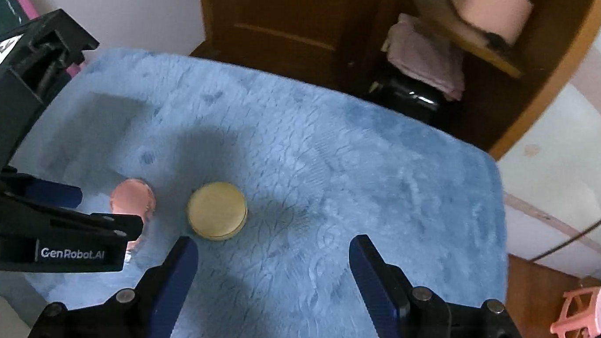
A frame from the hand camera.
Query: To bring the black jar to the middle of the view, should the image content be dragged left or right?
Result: Left
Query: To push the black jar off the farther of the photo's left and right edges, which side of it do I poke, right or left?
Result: Right
